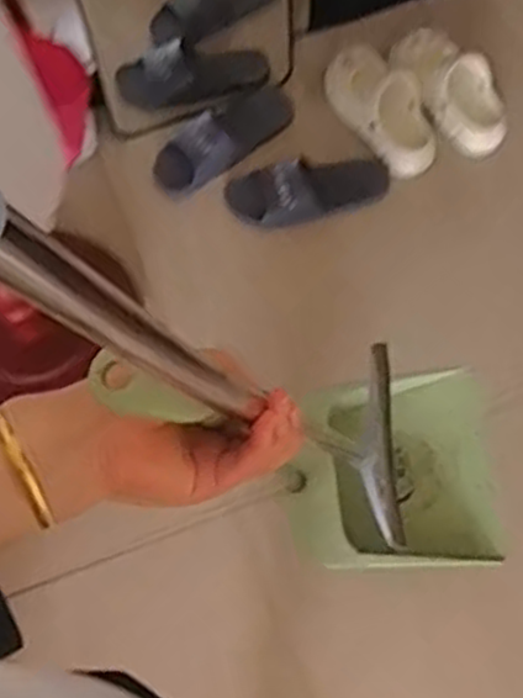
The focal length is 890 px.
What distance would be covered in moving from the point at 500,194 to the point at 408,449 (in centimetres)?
56.5

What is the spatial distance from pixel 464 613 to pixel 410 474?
36.7 centimetres

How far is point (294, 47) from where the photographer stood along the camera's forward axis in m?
1.576

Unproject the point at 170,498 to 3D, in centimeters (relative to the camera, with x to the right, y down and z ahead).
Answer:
(-4.5, 7.5, 43.8)

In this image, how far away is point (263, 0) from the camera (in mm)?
1570

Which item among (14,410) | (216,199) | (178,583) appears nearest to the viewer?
(14,410)

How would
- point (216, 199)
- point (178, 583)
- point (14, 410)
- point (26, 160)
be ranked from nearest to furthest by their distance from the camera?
1. point (14, 410)
2. point (26, 160)
3. point (178, 583)
4. point (216, 199)

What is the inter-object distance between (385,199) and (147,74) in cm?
46.7

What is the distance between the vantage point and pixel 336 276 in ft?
4.955

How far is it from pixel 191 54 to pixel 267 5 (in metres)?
0.153

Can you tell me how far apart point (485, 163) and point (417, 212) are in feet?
0.441

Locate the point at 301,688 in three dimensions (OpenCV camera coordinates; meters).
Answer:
(0.060, 0.507, 1.301)

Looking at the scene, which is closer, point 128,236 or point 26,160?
point 26,160

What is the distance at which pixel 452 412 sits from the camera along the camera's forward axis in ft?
3.765

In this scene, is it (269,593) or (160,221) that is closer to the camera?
(269,593)

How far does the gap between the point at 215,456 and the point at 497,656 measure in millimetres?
1089

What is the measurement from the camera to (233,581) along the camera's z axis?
1.315 metres

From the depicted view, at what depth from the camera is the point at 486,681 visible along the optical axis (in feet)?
4.434

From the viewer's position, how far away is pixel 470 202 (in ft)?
4.931

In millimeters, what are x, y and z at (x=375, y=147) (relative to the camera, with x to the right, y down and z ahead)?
(188, -330, 1500)

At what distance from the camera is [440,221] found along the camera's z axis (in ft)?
4.952

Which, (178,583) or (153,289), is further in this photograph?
(153,289)

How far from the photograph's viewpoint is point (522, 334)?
146.5cm
